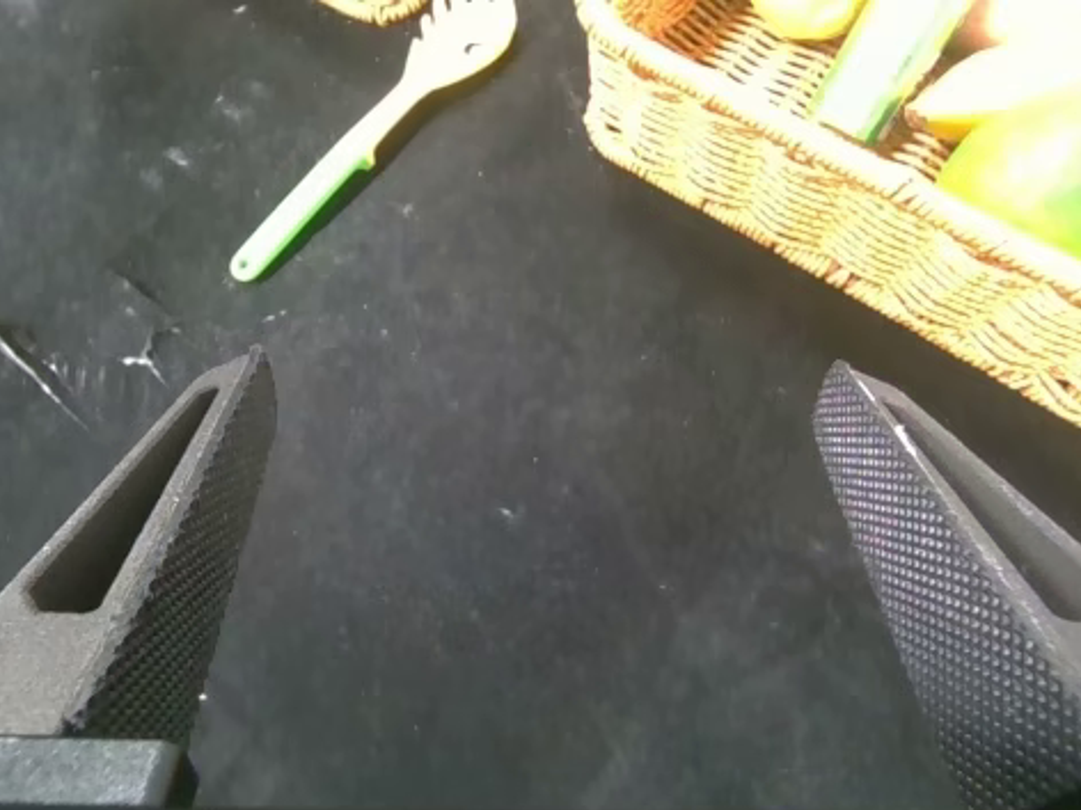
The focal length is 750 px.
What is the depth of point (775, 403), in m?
0.269
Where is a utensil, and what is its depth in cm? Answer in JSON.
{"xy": [452, 65], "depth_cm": 33.5}
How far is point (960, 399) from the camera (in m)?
0.258
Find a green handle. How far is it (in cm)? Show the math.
Position in the image: (349, 159)
Endpoints: (233, 276), (412, 96)
Size in the image = √((412 - 233)² + (276 - 96)²) = 254 px
Actual size ≈ 11.3 cm
Depth = focal length × actual size / size in the image = 750 × 11.3 / 254 = 33.4 cm
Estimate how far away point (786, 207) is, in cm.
26.2
